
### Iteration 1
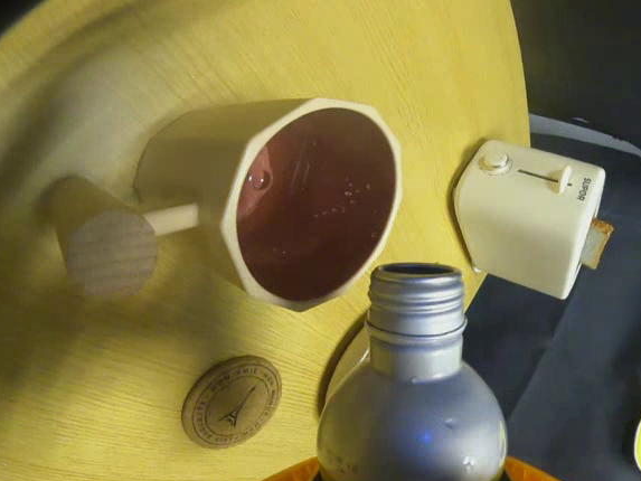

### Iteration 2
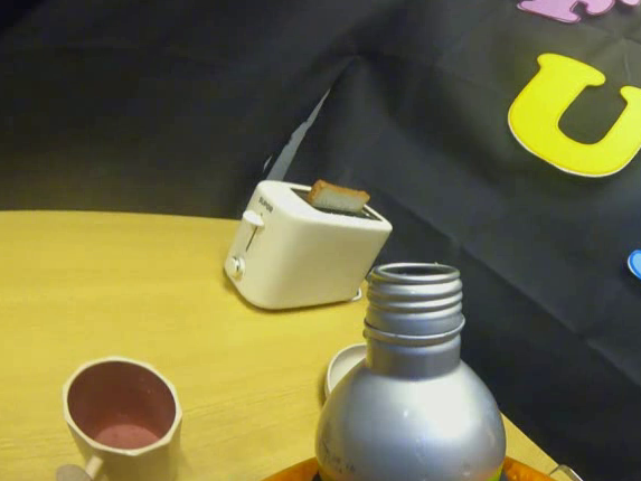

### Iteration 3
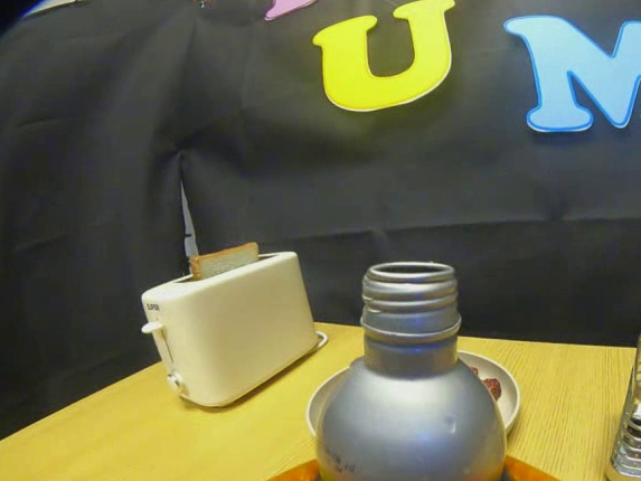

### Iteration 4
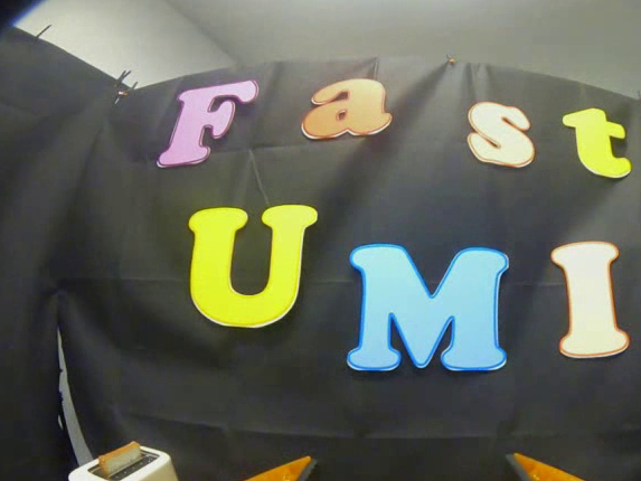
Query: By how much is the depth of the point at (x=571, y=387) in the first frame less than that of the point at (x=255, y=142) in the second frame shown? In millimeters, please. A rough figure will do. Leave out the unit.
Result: 554
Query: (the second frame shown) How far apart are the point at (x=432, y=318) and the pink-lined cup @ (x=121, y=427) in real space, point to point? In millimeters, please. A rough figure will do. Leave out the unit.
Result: 283
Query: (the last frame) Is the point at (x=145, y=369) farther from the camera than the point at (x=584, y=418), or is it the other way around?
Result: point at (x=145, y=369)
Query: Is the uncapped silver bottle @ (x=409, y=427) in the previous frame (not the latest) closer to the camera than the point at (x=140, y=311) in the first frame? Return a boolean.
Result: True
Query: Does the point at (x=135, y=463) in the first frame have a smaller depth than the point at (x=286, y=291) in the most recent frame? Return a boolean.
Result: True
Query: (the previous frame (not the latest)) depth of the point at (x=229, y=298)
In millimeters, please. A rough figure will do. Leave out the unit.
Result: 447
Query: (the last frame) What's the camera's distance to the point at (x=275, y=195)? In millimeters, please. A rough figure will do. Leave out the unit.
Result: 893
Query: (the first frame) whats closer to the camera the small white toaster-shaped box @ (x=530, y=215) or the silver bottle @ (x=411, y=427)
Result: silver bottle
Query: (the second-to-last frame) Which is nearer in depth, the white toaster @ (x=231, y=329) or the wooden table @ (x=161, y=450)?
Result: wooden table
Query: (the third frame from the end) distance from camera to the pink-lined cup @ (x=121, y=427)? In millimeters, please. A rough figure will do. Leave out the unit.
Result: 231
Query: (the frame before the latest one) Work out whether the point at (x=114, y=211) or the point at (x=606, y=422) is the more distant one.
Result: point at (x=114, y=211)
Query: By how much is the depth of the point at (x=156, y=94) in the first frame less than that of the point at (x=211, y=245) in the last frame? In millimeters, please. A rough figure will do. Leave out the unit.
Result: 714
